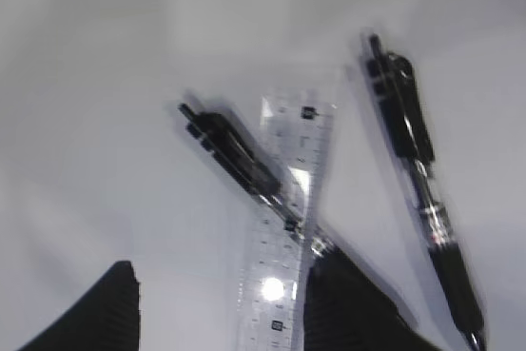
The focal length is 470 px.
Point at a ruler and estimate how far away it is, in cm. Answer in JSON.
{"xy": [294, 135], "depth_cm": 19.0}
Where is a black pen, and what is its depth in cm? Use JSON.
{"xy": [389, 69], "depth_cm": 18.5}
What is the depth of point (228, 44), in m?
0.21
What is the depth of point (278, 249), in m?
0.21
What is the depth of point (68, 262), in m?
0.24
